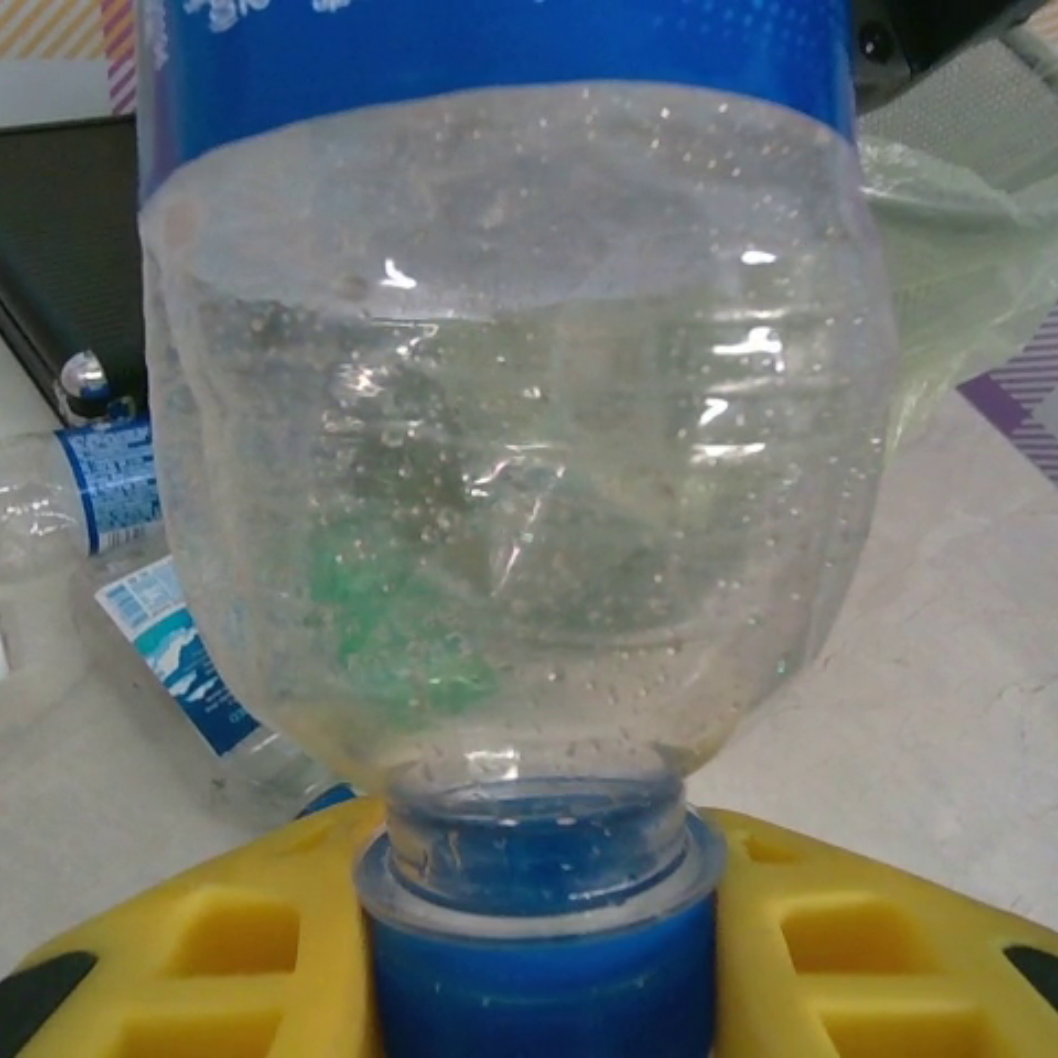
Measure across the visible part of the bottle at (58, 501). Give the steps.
Real size ≈ 5.5 cm
Endpoints: (41, 432), (72, 556)
Size in pixels = sqrt((72 - 41)^2 + (556 - 432)^2) = 128 px
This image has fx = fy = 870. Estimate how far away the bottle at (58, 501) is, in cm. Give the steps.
Depth = focal length * real size / size in pixels = 870 * 5.5 / 128 = 37.4 cm
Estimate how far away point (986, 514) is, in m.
0.610
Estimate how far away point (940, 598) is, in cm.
54.3
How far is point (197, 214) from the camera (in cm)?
5.5
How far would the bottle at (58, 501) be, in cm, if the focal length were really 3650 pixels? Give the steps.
Depth = focal length * real size / size in pixels = 3650 * 5.5 / 128 = 156.8 cm
